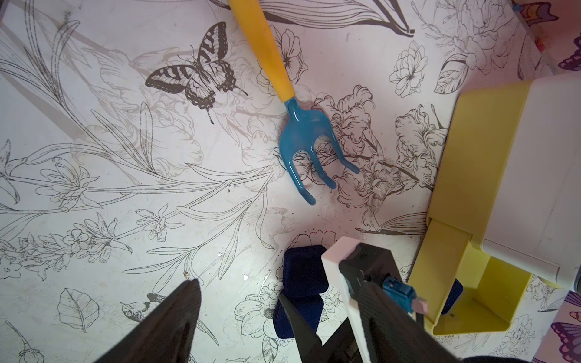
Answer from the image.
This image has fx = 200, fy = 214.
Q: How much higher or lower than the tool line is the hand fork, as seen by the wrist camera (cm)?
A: 3.4 up
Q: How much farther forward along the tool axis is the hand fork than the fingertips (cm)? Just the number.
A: 17.0
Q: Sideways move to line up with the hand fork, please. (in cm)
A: 3.2 to the right
